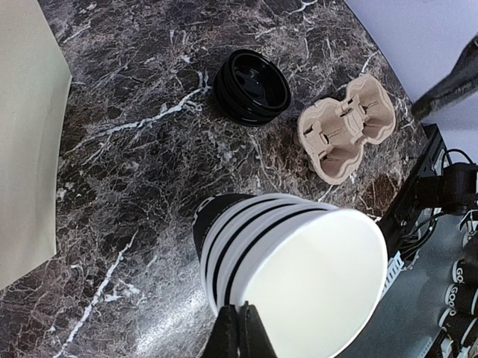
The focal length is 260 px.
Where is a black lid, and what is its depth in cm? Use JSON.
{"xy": [244, 102], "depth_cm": 25.5}
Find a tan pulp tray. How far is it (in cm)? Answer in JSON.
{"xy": [334, 128], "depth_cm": 34.1}
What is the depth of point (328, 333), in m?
0.12
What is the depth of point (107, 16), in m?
0.27
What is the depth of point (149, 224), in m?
0.27
